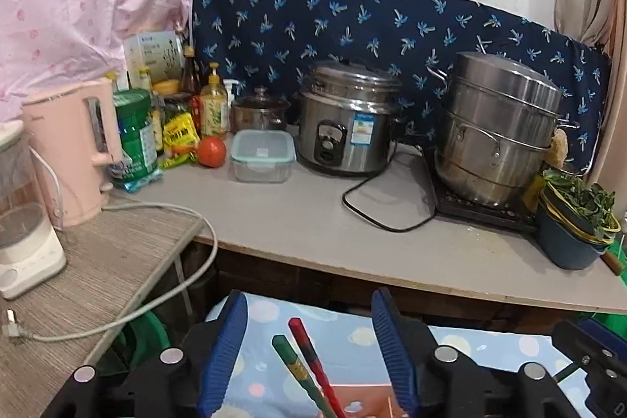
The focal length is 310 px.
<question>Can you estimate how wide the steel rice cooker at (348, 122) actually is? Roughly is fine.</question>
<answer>The estimated width of the steel rice cooker at (348, 122) is 0.23 m.</answer>
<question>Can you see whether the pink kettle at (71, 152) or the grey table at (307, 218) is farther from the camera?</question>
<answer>Of the pink kettle at (71, 152) and the grey table at (307, 218), the one sitting further away is the grey table.</answer>
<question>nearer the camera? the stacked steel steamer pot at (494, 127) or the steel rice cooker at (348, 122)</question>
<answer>Of the steel rice cooker at (348, 122) and the stacked steel steamer pot at (494, 127), the one nearer the lens is the stacked steel steamer pot.</answer>
